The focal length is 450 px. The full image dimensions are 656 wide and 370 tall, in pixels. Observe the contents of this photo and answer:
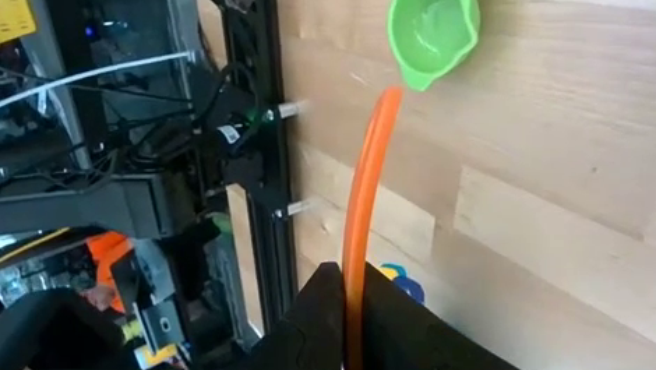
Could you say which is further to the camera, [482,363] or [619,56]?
[619,56]

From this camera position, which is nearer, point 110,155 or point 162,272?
point 110,155

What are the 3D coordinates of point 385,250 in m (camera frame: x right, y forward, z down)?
(0.047, 0.374, 0.054)

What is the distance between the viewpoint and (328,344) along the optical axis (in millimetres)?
66

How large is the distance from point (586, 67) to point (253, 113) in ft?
0.975

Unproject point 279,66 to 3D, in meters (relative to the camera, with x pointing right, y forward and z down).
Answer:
(-0.045, 0.415, -0.108)

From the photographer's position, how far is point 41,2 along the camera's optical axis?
0.626m

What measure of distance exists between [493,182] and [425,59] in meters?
0.080

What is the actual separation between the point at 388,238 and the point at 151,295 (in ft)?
6.397

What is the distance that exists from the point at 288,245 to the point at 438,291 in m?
0.224

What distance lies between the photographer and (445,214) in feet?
0.997

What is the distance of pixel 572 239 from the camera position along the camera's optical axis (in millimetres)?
235

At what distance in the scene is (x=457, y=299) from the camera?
32.1 cm

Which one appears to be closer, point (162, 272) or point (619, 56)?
point (619, 56)

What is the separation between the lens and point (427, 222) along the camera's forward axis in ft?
1.057

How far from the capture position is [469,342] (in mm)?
67

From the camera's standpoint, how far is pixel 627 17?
186mm

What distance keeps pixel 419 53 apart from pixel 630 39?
0.323ft

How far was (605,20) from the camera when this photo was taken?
0.193 m

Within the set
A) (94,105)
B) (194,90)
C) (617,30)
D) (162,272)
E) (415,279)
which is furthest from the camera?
(162,272)

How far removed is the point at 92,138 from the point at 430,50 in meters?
0.737

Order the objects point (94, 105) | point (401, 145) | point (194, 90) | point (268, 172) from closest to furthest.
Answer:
point (401, 145)
point (268, 172)
point (194, 90)
point (94, 105)

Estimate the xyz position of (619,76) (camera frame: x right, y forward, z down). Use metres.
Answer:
(0.120, 0.195, -0.045)
